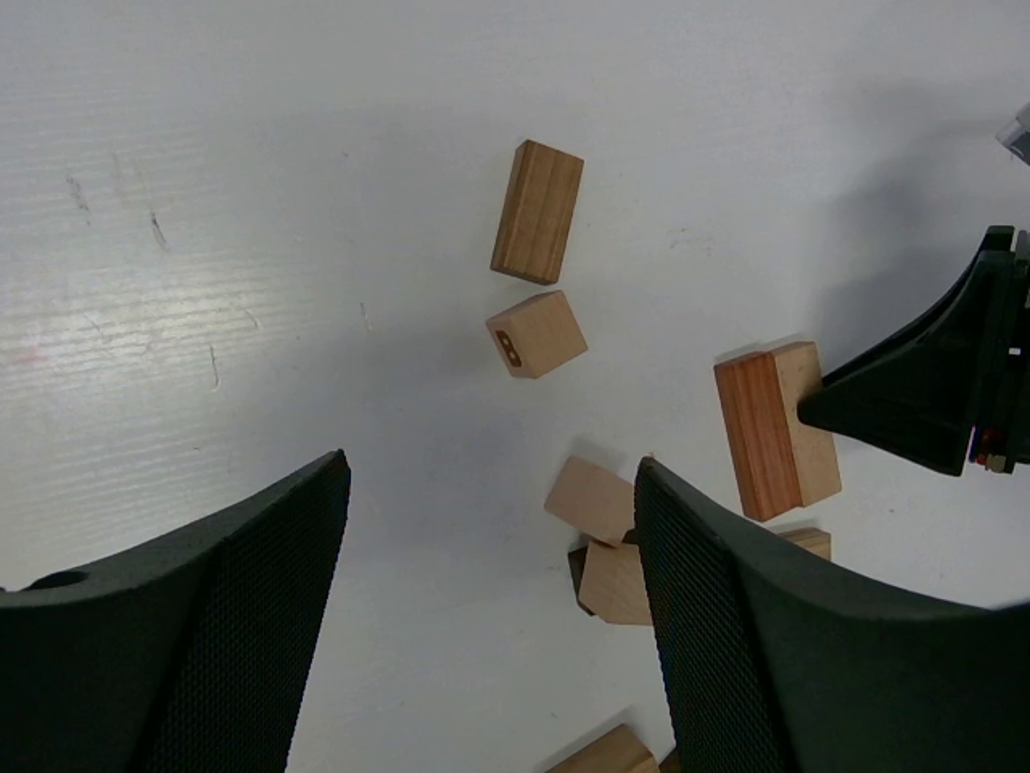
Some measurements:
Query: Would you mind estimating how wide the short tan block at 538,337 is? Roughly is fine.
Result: 0.04 m.
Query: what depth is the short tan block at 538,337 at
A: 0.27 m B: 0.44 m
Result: A
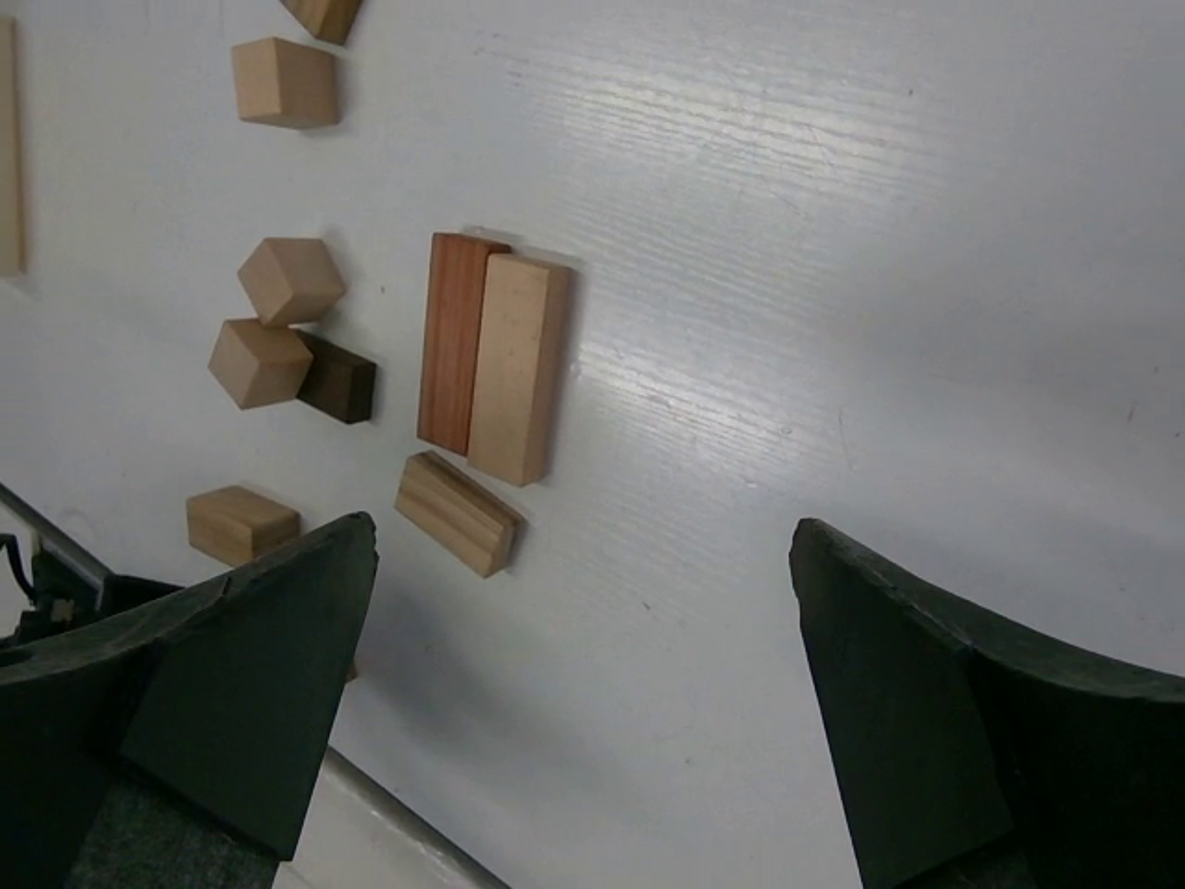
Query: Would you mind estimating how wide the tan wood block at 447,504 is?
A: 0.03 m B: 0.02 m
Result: A
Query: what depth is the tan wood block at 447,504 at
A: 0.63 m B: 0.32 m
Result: B
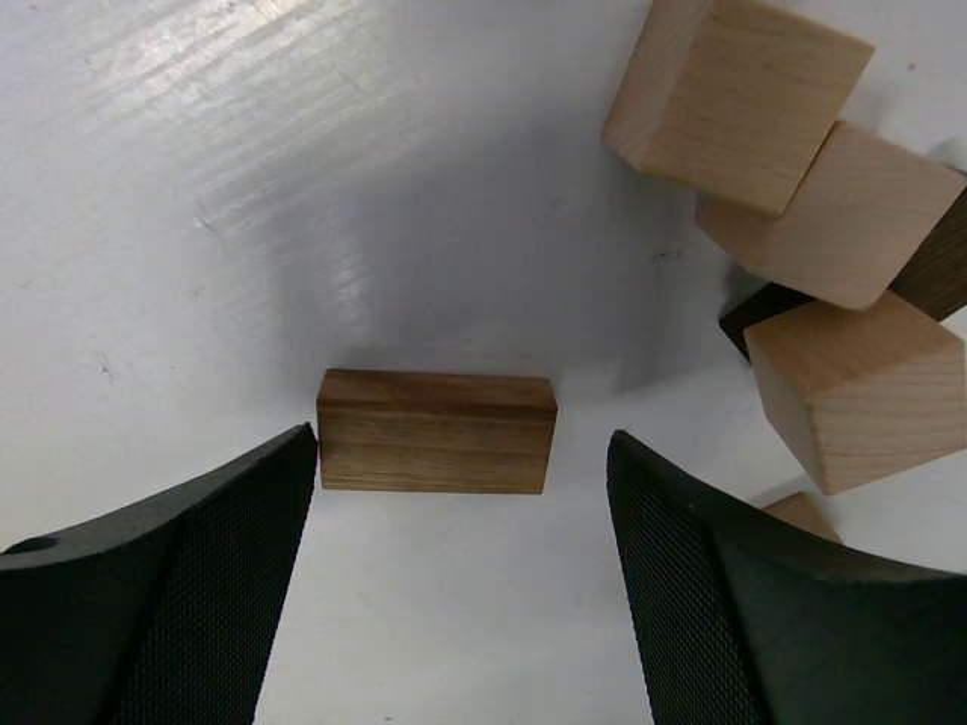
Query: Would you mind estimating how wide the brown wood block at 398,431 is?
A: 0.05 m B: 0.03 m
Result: B
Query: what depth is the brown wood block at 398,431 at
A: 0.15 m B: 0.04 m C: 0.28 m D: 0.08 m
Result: A
